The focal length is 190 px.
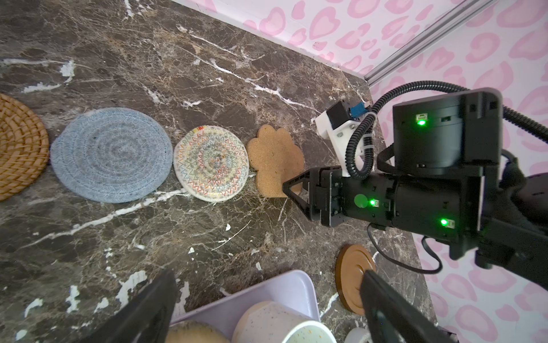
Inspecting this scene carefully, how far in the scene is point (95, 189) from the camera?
19.7cm

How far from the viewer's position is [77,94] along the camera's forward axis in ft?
0.706

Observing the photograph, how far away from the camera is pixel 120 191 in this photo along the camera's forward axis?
20.7cm

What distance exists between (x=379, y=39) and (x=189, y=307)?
688mm

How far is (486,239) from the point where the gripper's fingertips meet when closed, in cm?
16.5

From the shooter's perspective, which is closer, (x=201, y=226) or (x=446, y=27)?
(x=201, y=226)

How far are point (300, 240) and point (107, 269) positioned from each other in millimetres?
251

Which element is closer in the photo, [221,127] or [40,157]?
[40,157]

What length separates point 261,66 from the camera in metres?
0.380

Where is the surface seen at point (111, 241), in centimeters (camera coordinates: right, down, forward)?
(-16.0, 6.8, 19.8)

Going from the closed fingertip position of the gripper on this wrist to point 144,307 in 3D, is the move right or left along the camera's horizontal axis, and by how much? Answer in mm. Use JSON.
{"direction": "left", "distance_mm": 44}

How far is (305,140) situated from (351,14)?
0.990 ft

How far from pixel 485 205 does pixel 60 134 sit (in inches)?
15.22

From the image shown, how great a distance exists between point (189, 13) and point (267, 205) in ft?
1.078

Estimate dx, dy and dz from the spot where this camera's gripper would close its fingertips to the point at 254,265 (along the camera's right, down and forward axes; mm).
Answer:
(-17, 72, 175)

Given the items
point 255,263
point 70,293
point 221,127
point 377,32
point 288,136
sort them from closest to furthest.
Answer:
point 70,293 → point 255,263 → point 221,127 → point 288,136 → point 377,32

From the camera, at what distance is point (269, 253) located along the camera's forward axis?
0.286 m

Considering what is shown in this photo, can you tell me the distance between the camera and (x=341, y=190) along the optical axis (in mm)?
238

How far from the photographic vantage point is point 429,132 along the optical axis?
155mm

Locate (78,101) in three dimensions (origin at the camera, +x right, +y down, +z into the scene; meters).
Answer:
(-0.210, -0.073, 0.214)

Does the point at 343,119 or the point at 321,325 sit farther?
the point at 343,119

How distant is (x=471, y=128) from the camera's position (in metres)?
0.143

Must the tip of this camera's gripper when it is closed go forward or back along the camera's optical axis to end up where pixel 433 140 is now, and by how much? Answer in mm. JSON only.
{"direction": "forward", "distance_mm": 60}

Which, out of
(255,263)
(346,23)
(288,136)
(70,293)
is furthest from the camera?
(346,23)

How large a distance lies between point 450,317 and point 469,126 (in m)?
0.643

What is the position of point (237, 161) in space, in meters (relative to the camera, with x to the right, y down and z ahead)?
(-0.044, -0.014, 0.291)

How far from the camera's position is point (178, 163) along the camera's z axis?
0.246 metres
